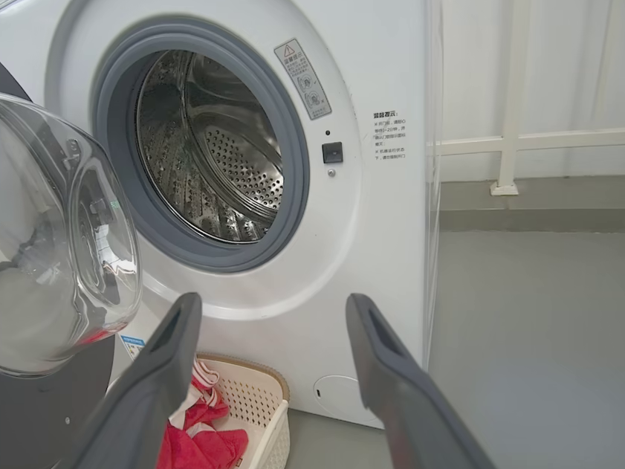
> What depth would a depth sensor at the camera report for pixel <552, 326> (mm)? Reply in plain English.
734 mm from the camera.
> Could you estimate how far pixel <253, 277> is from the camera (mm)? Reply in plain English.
It's about 516 mm away.
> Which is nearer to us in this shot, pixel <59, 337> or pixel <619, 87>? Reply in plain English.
That's pixel <59, 337>.
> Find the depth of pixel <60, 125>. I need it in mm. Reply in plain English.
The depth is 323 mm.
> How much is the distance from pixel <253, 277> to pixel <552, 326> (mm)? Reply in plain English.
About 584 mm apart.
